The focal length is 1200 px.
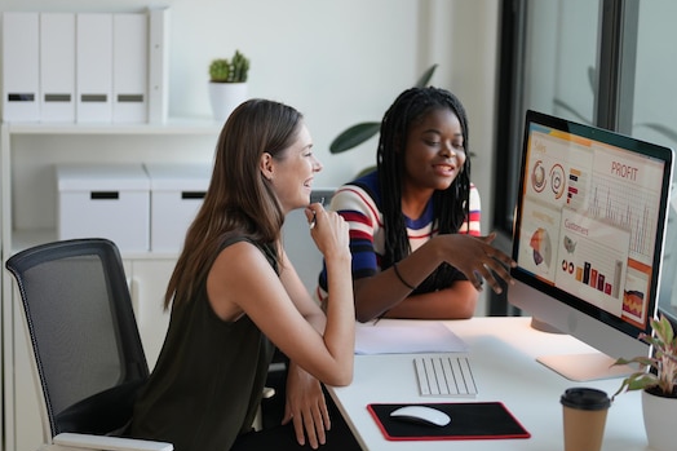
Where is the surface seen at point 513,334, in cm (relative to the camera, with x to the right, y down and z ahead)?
(39, 24, 268)

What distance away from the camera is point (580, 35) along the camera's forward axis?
3.50m

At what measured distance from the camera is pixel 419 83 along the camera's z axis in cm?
388

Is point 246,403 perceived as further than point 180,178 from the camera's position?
No

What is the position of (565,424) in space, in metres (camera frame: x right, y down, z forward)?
(0.36, 0.31, 1.89)

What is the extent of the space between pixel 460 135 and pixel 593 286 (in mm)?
688

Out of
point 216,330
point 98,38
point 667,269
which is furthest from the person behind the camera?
point 98,38

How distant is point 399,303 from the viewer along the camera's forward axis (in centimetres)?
277

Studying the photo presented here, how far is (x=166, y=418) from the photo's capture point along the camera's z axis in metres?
2.30

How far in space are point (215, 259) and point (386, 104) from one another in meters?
1.98

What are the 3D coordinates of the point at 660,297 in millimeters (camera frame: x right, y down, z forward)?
(775, 174, 2884)

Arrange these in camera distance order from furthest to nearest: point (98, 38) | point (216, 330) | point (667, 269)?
point (98, 38) → point (667, 269) → point (216, 330)

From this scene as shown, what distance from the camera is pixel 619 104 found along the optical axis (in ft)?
10.1

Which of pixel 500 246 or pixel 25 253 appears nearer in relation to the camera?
pixel 25 253

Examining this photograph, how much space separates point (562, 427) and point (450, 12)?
2337mm

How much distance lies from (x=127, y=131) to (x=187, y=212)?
308mm

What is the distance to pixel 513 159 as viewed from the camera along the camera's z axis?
13.4ft

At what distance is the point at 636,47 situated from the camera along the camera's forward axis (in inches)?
120

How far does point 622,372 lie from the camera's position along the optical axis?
237cm

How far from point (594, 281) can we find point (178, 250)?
1.73 m

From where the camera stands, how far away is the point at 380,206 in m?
2.87

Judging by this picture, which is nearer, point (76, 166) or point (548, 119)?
point (548, 119)

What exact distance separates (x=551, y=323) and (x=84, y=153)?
2036mm
